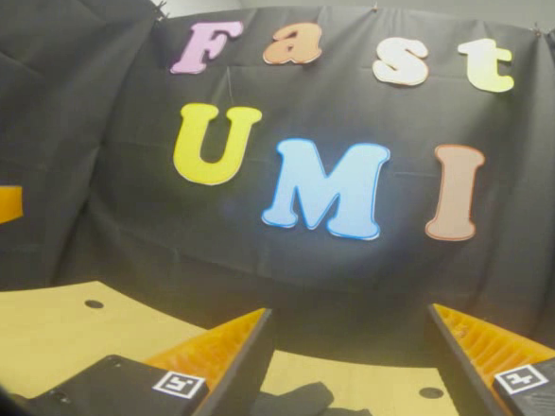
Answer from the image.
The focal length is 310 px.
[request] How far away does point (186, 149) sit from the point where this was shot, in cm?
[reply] It's roughly 100.0 centimeters from the lens.
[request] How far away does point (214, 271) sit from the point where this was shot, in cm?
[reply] It's roughly 87.7 centimeters from the lens.
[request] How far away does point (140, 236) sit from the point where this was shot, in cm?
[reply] It's roughly 98.4 centimeters from the lens.
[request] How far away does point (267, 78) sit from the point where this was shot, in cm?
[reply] It's roughly 100.6 centimeters from the lens.
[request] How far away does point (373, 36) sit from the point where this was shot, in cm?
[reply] It's roughly 91.7 centimeters from the lens.
